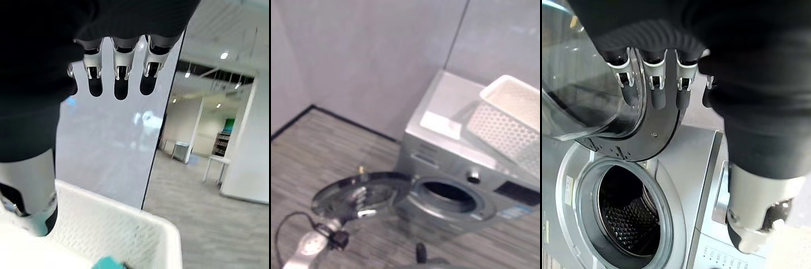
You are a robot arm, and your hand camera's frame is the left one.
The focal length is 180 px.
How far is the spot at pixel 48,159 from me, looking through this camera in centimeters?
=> 6.5
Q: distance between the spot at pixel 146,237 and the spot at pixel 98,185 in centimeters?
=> 37.3
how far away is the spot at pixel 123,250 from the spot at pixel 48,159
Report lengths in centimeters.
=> 34.9
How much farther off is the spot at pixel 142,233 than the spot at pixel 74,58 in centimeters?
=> 26.8
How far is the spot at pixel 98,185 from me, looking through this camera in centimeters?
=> 66.0
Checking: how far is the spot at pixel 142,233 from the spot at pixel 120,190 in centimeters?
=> 37.0
